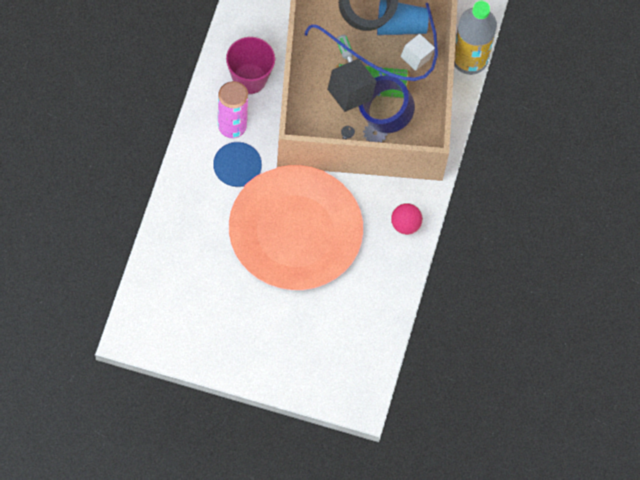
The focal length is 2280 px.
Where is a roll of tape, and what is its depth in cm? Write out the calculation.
Location: (399, 116)
Endpoints: (375, 129), (402, 82)
Size in pixels = √((402 - 375)² + (129 - 82)²) = 54 px
Physical size ≈ 9.8 cm
Depth = focal length × physical size / size in pixels = 2280 × 9.8 / 54 = 413.8 cm
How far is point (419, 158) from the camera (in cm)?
401.4
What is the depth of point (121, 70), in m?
5.060
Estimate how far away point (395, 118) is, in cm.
403.0
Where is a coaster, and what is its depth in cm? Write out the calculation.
Location: (237, 164)
Endpoints: (213, 164), (261, 164)
Size in pixels = 261 - 213 = 48 px
Physical size ≈ 8.6 cm
Depth = focal length × physical size / size in pixels = 2280 × 8.6 / 48 = 408.5 cm
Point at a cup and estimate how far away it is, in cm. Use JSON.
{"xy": [404, 20], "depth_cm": 415.0}
